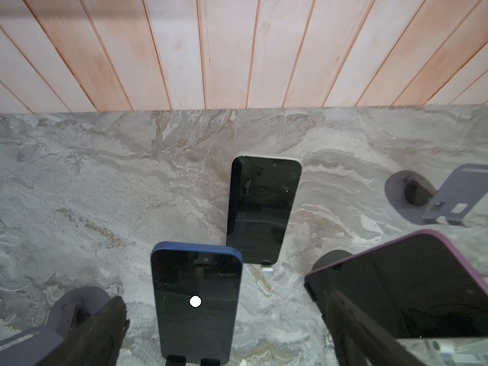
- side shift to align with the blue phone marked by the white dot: 1in left.
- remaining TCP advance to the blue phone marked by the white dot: 2in.
